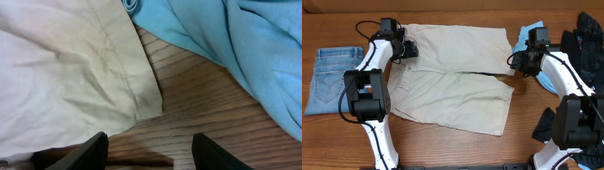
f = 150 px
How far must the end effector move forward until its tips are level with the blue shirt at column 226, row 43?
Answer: about 5.5 centimeters
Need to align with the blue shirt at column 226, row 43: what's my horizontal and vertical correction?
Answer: right 6.2 centimeters; up 5.0 centimeters
